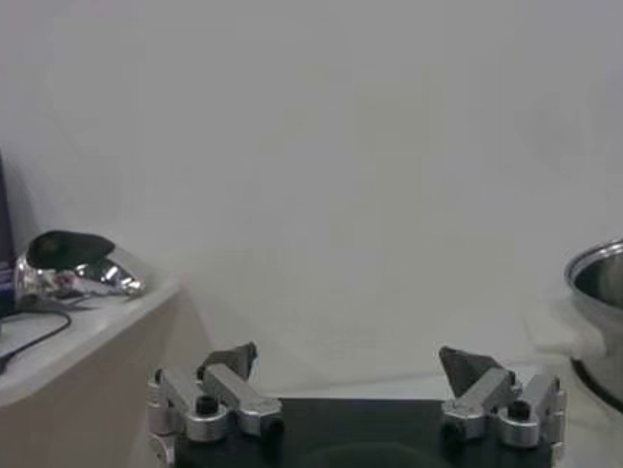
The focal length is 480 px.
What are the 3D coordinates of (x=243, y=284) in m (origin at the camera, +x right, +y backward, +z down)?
(-0.102, -0.727, 0.077)

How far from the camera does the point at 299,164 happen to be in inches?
27.17

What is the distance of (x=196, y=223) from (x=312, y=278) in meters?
0.196

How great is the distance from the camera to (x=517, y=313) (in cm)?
66.0

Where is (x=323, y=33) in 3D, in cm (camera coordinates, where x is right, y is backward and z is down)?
(1.7, -66.4, -27.8)

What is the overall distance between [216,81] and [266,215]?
8.14 inches

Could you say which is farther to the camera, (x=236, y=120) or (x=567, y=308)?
(x=236, y=120)

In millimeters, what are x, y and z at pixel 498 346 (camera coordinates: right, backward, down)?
(270, -669, 161)

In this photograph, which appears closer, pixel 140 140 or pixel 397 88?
pixel 397 88

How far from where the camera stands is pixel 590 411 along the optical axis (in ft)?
1.080

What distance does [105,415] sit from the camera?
79.7 cm

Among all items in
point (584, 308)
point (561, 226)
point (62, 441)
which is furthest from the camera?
point (62, 441)

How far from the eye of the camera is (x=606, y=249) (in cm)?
42.9

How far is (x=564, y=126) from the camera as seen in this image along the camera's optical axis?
625 millimetres

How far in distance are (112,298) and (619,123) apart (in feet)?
2.398

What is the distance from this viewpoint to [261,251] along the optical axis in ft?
2.348

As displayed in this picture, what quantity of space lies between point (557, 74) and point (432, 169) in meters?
0.204

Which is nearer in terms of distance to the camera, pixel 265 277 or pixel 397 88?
pixel 397 88

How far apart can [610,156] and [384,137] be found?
303 mm

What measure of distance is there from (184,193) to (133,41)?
23.6 cm

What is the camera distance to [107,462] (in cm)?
80.8

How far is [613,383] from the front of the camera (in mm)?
308

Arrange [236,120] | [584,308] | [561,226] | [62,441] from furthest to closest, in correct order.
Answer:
[62,441] → [236,120] → [561,226] → [584,308]
